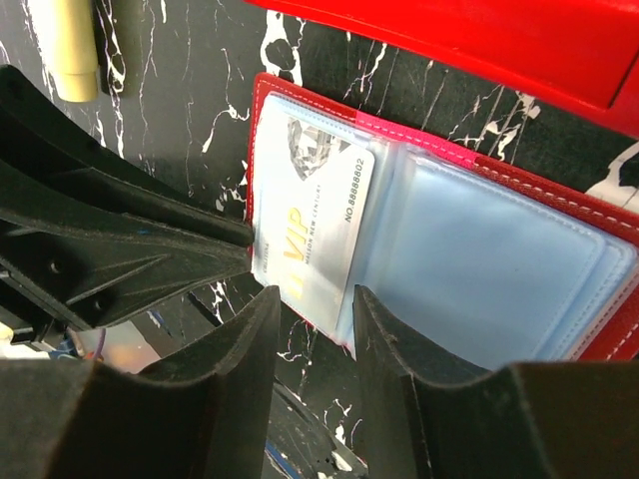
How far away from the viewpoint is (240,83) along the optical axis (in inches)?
7.00

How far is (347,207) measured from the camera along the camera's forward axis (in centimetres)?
14.6

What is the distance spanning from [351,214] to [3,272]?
137 millimetres

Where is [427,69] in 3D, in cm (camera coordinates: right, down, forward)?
(3.3, -5.3, 11.8)

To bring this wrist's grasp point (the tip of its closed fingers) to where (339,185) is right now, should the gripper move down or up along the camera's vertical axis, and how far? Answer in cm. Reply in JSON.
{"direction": "up", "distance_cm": 4.1}

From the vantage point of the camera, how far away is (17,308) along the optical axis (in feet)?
0.54

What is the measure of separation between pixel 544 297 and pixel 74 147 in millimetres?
181

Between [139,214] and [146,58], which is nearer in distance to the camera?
[139,214]

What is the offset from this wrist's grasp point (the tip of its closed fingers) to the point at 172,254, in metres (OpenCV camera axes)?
(-0.064, -0.015, 0.023)

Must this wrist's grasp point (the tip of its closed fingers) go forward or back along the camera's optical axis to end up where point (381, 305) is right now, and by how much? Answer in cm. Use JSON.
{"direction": "back", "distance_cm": 2.8}

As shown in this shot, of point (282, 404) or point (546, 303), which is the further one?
point (282, 404)

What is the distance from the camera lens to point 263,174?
17.4cm

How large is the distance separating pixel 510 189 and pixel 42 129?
171 mm

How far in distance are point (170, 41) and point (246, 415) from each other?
0.651 feet

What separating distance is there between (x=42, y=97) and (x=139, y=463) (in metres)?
0.17

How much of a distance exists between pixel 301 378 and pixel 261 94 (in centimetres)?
15.5

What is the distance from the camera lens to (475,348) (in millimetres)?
129

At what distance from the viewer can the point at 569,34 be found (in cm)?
6.0

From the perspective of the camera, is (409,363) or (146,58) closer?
(409,363)

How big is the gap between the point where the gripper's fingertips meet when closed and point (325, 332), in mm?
38

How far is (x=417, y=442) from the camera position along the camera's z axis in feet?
0.19

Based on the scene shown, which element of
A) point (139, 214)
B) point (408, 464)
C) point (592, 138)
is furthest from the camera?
point (139, 214)

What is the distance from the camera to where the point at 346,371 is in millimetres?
195

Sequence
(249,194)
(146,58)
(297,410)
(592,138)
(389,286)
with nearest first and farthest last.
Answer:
(592,138)
(389,286)
(249,194)
(146,58)
(297,410)

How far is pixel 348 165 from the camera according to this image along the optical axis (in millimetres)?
140

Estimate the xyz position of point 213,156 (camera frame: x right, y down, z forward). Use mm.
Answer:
(-58, -47, 212)

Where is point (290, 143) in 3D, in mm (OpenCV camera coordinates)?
(-12, -40, 156)
